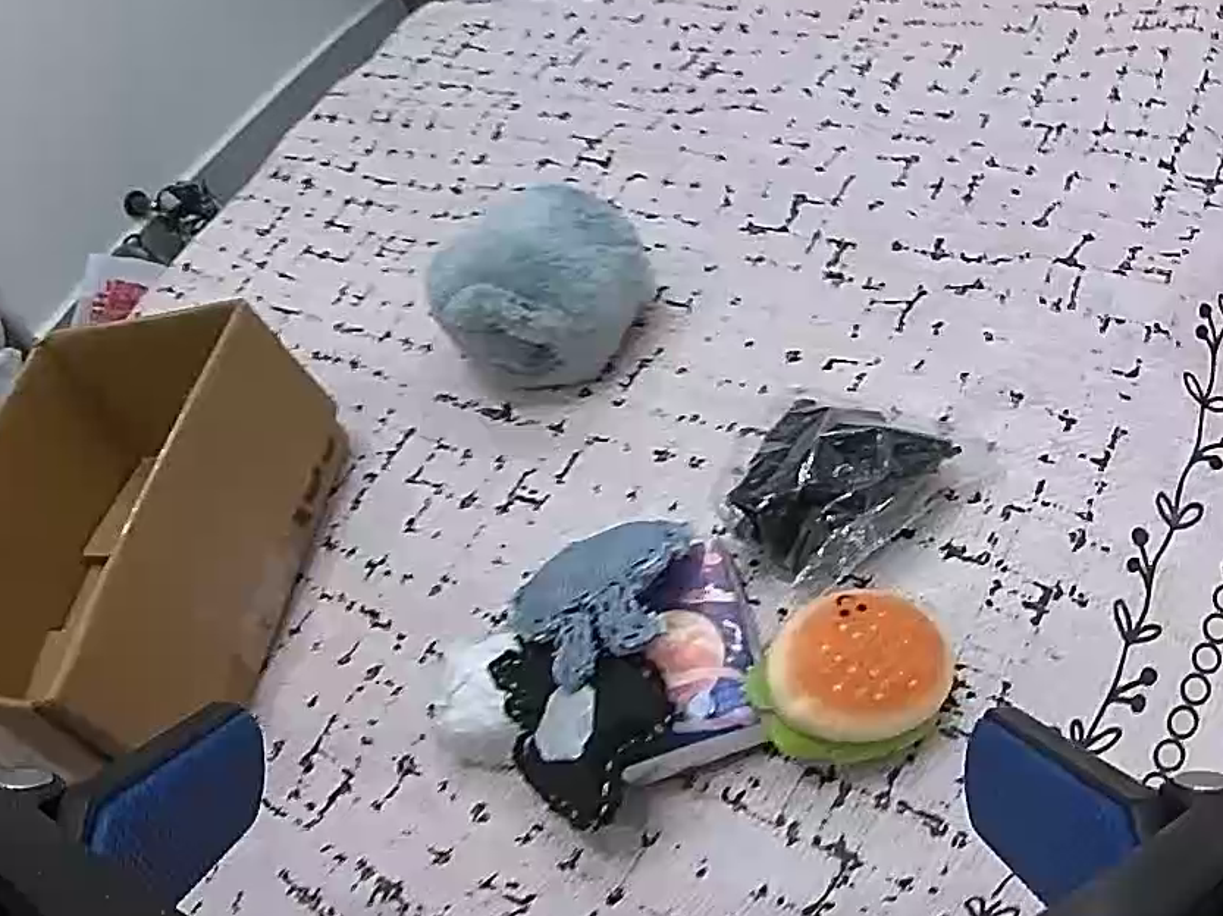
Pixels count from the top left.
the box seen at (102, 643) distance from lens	363 millimetres
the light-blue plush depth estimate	436 millimetres
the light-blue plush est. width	90 millimetres
